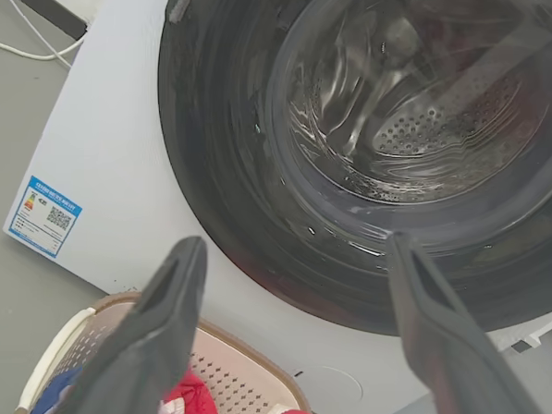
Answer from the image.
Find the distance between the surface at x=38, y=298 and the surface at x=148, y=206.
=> about 0.216 metres
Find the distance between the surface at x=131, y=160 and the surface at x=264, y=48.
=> about 0.203 metres
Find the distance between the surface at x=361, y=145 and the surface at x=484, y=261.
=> about 0.185 metres
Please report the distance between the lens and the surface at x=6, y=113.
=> about 0.824 metres
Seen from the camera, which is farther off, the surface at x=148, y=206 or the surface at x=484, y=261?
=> the surface at x=148, y=206
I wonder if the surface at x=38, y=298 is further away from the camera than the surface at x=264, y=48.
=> yes
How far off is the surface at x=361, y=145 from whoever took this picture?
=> about 0.503 metres
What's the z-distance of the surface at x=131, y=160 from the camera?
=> about 0.522 metres
